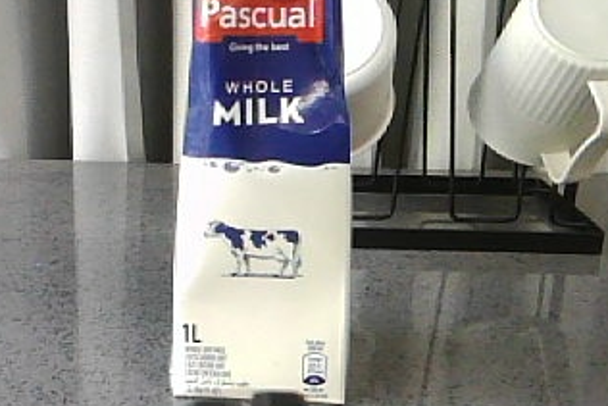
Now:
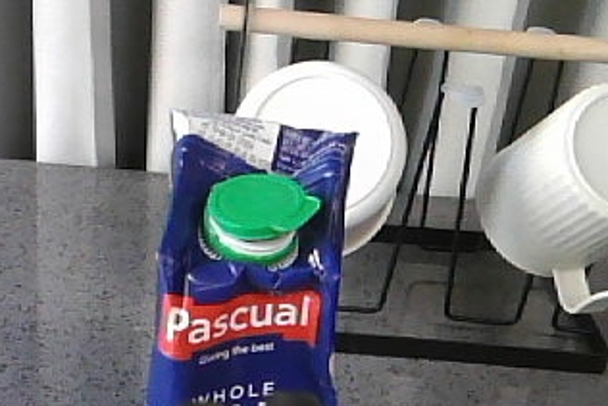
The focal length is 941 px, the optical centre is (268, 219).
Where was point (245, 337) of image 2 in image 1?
[265, 36]
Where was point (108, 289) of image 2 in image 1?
[143, 222]
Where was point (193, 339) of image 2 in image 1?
[223, 24]
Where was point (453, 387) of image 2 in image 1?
[462, 263]
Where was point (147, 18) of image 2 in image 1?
[167, 22]
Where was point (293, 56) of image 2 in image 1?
hidden
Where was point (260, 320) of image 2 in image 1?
[276, 21]
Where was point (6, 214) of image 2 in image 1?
[49, 187]
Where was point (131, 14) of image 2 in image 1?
[154, 18]
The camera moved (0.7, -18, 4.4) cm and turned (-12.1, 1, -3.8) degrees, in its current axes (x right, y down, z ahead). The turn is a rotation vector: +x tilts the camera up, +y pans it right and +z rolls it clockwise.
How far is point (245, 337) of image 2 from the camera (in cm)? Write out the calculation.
Match in image 1: (265, 36)
Lens distortion: small
With the camera's turn undone = (265, 36) rotated by (12.1, -1, 3.8) degrees = (268, -183)
Shift in y = -183 - 337 = -520 px
Pixels from centre = -183 - 219 = -402 px
Depth = (focal length * move down - pixels from centre * move ahead) / shift = (941 * (-18) - (-402) * 4.4) / (-520) = (-16938 - (-1768.8)) / (-520) = -15169.2 / (-520) = 29.2 cm
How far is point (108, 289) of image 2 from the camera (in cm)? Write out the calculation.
Match in image 1: (143, 222)
Lens distortion: small
With the camera's turn undone = (143, 222) rotated by (12.1, -1, 3.8) degrees = (130, 11)
Shift in y = 11 - 289 = -278 px
Pixels from centre = 11 - 219 = -208 px
Depth = (focal length * move down - pixels from centre * move ahead) / shift = (941 * (-18) - (-208) * 4.4) / (-278) = (-16938 - (-915.2)) / (-278) = -16022.8 / (-278) = 57.6 cm
